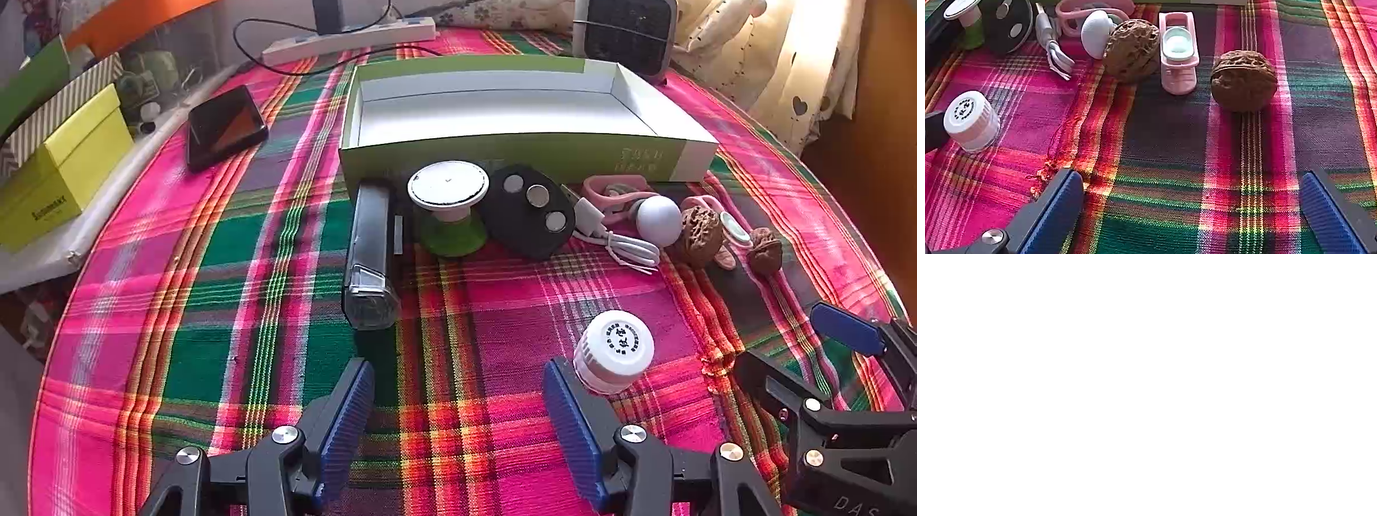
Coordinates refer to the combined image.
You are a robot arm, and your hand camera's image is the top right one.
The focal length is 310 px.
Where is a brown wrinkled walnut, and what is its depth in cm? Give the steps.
Location: (1244, 81)
Opposite edges: (1210, 81), (1277, 81)
Span in the image = 1277 − 1210 = 67 px
Physical span ≈ 3.0 cm
Distance from the camera = focal length × physical span ÷ span in the image = 310 × 3.0 ÷ 67 = 13.9 cm
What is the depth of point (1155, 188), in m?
0.119
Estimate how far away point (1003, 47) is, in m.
0.168
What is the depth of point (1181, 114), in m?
0.143
